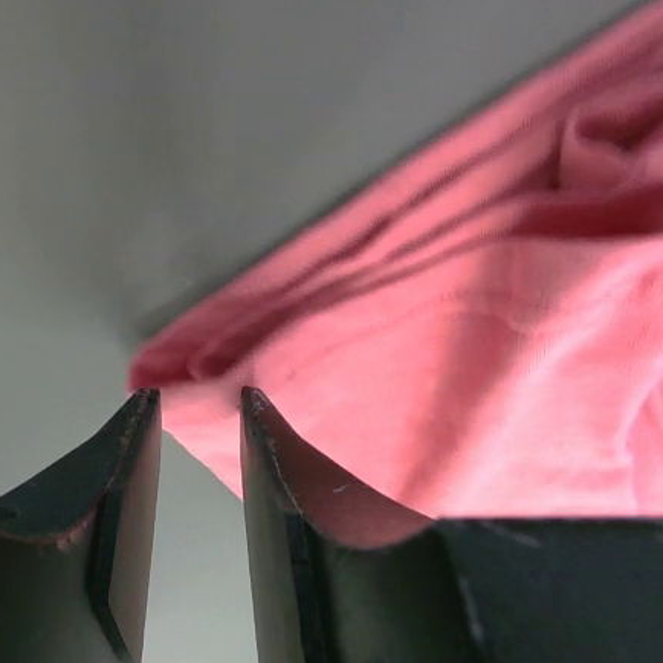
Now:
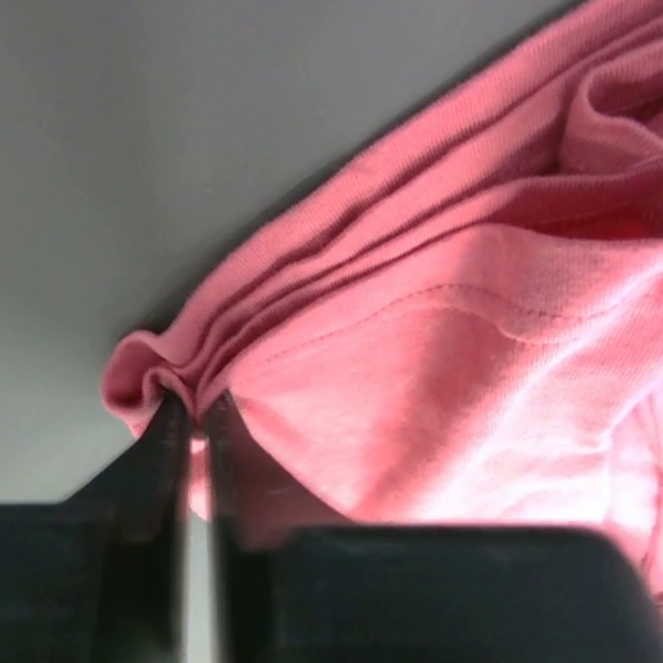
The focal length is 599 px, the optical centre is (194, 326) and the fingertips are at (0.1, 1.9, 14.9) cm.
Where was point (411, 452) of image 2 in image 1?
[437, 446]
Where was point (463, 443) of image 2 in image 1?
[482, 433]
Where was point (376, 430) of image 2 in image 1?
[408, 428]
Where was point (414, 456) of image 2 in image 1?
[440, 449]
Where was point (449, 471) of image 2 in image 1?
[472, 461]
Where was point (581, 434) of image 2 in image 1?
[592, 428]
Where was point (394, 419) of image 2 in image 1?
[424, 417]
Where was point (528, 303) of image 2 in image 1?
[529, 299]
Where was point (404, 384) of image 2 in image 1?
[433, 383]
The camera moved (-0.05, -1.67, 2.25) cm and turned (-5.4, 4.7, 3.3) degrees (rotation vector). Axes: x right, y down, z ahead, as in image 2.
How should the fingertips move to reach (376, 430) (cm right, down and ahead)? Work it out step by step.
In image 1: (408, 428)
Lens distortion: small
Corrected for the turn = (408, 428) rotated by (5.4, -4.7, -3.3) degrees = (356, 358)
Disparity in y = 358 - 430 = -72 px
Pixels from centre = 358 - 326 = 32 px
Depth = (focal length · move down - pixels from centre · move ahead) / disparity = (599 · (-1.67) - 32 · 2.25) / (-72) = (-1000.33 - 72) / (-72) = -1072.33 / (-72) = 14.9 cm
Right of the camera = (x - centre x) · depth / focal length = (376 - 194) · 14.9 / 599 = 4.5 cm
Down from the camera = (y - centre y) · depth / focal length = (430 - 326) · 14.9 / 599 = 2.6 cm
From the fingertips = (right, down, depth) - fingertips = (4.5, 2.6, 14.9) - (0.1, 1.9, 14.9) = (4.4, 0.7, 0.0) cm
Between the fingers? maybe
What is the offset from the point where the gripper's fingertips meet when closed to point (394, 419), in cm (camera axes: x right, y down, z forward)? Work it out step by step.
In image 1: (424, 417)
Lens distortion: small
Corrected for the turn = (424, 417) rotated by (5.4, -4.7, -3.3) degrees = (371, 347)
Disparity in y = 347 - 419 = -72 px
Pixels from centre = 347 - 326 = 21 px
Depth = (focal length · move down - pixels from centre · move ahead) / disparity = (599 · (-1.67) - 21 · 2.25) / (-72) = (-1000.33 - 47.25) / (-72) = -1047.58 / (-72) = 14.5 cm
Right of the camera = (x - centre x) · depth / focal length = (394 - 194) · 14.5 / 599 = 4.8 cm
Down from the camera = (y - centre y) · depth / focal length = (419 - 326) · 14.5 / 599 = 2.3 cm
From the fingertips = (right, down, depth) - fingertips = (4.8, 2.3, 14.5) - (0.1, 1.9, 14.9) = (4.7, 0.4, -0.4) cm
Between the fingers? maybe
